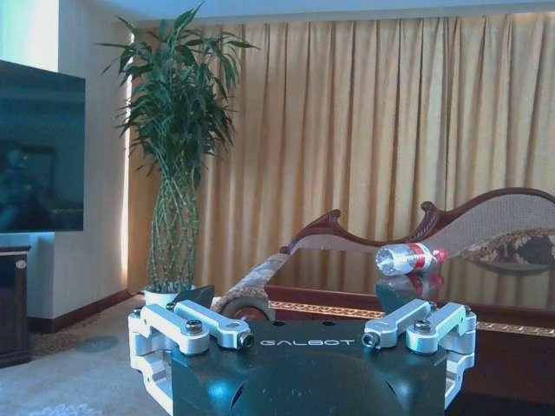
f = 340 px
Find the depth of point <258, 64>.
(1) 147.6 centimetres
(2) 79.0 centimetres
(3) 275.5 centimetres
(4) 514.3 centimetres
(3) 275.5 centimetres
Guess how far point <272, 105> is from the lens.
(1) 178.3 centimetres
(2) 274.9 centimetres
(2) 274.9 centimetres
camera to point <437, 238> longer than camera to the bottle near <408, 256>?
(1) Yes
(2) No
(1) Yes
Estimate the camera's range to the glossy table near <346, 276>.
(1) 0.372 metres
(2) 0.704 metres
(2) 0.704 metres
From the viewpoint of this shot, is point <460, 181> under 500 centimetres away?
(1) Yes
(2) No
(1) Yes
